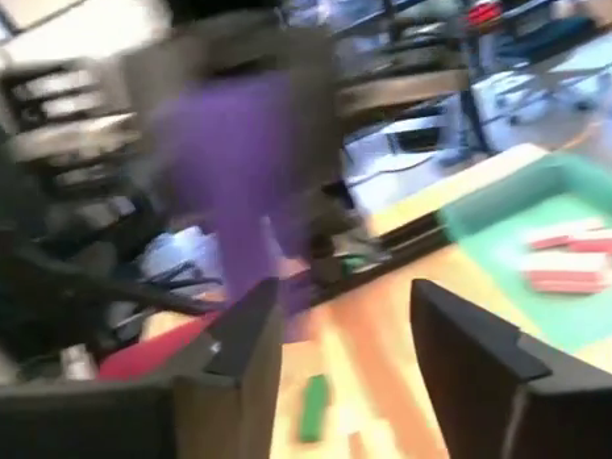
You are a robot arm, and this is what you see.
**If I'm looking through this camera, how far away is the green block @ (315, 405)? In cm, please.**
47.3

**Exercise: find the lateral displacement from the fingertips to the green block @ (315, 405). In cm, please. Count right as positive.**
-1.6

